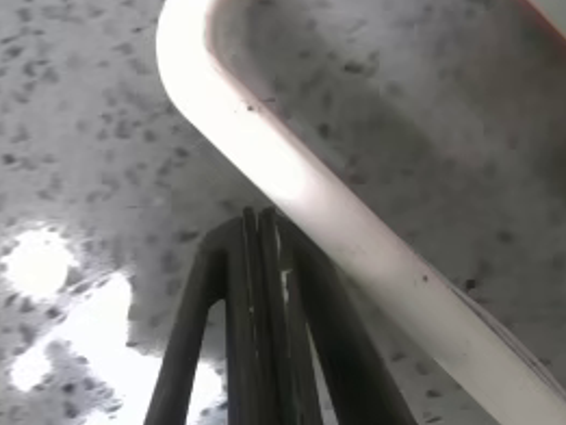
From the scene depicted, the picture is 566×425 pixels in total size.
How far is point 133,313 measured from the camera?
15.2 centimetres

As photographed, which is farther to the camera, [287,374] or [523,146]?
[523,146]

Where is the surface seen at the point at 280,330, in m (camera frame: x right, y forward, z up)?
(0.000, 0.092, -0.015)

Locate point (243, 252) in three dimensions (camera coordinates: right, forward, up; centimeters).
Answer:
(-0.6, 10.7, -0.6)

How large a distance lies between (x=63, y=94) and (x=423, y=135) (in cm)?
7.5

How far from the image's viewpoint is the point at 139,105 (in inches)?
5.77

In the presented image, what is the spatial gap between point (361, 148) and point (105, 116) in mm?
53

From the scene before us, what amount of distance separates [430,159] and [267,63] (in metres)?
0.04

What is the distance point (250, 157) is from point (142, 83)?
0.04 metres

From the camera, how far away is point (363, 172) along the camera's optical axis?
0.15 m

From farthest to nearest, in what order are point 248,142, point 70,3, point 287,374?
1. point 70,3
2. point 248,142
3. point 287,374

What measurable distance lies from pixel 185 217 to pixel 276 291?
5.5cm

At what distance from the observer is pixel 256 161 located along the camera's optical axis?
4.63 inches

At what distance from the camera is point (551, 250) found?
152 millimetres

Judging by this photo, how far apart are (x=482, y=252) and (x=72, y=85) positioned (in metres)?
0.09

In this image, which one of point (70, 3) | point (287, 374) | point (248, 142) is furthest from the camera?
point (70, 3)

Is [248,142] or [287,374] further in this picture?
[248,142]

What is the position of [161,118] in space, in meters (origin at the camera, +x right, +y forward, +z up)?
(-0.026, 0.147, 0.020)

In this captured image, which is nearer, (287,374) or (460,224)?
(287,374)

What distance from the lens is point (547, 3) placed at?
0.14 metres

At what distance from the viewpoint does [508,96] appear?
14.8 cm

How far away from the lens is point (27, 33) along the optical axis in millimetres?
144

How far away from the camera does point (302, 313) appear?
9.9 cm
